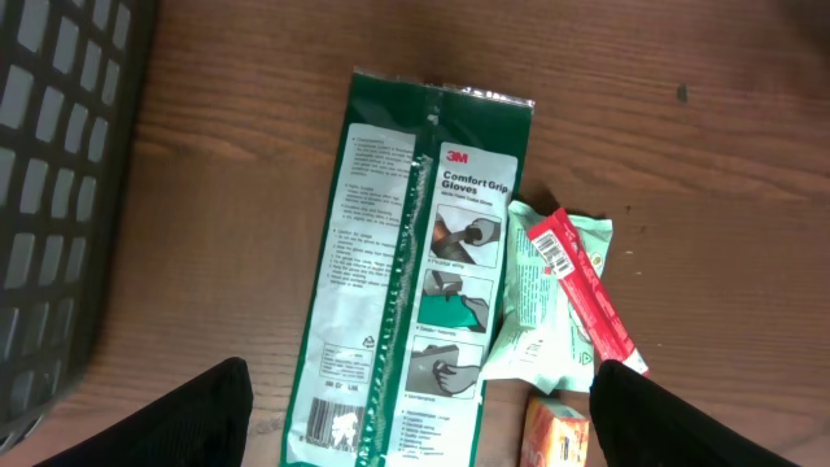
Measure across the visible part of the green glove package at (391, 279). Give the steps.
True size ≈ 13.2 cm
Edge pixels: (318, 267), (499, 298)
Size in the image = √((499 - 318)² + (298 - 267)²) = 184 px
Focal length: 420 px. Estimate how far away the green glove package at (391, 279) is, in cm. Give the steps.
Depth = focal length · true size / size in the image = 420 · 13.2 / 184 = 30.1 cm
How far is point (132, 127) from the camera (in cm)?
30.2
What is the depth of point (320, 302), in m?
0.292
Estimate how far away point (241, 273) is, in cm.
30.2
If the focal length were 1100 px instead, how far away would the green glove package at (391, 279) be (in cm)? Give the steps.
Depth = focal length · true size / size in the image = 1100 · 13.2 / 184 = 78.9 cm
